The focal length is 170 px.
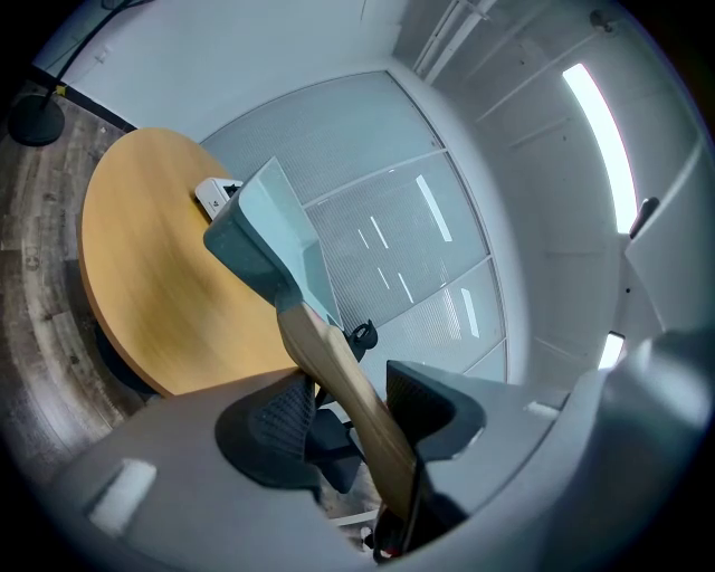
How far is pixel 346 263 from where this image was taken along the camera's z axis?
120.0 cm

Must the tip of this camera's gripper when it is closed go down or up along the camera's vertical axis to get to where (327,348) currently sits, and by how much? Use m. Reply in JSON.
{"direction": "up", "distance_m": 0.021}

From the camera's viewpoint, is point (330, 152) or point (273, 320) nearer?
point (273, 320)

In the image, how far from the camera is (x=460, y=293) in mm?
1364

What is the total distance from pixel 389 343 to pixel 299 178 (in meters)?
1.450

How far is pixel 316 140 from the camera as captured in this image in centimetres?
102.7

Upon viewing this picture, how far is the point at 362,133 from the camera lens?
1063 millimetres

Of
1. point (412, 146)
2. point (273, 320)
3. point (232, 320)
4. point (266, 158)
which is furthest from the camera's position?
point (412, 146)

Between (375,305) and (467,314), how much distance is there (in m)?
0.912

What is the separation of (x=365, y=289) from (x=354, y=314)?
0.205 metres

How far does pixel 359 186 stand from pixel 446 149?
933mm

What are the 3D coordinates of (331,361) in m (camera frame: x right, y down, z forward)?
(-0.013, 0.039, 0.082)

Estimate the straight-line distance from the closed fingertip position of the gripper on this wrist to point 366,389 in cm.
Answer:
2.9

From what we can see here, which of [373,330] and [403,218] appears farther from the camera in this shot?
[403,218]

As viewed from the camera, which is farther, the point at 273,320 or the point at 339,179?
the point at 339,179

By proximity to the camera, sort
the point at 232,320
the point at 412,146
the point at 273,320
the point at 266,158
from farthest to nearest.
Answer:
the point at 412,146 > the point at 266,158 > the point at 273,320 > the point at 232,320

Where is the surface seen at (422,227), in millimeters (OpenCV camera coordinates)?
(519, -459, 1236)

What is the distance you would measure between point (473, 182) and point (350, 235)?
51.97 inches

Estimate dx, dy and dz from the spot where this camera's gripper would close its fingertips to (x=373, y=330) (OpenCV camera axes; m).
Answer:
(0.102, 0.234, 0.956)

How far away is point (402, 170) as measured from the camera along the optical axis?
1155 millimetres

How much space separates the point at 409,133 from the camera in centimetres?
111.3

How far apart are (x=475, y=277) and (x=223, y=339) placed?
174.6cm

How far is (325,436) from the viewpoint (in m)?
0.709

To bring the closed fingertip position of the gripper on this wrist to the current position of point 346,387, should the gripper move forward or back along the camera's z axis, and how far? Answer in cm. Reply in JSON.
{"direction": "back", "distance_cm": 3.2}

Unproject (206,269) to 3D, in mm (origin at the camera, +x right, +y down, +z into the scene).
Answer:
(-301, -32, 272)

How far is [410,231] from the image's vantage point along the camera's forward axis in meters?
1.227

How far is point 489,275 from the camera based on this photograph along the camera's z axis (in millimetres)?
1396
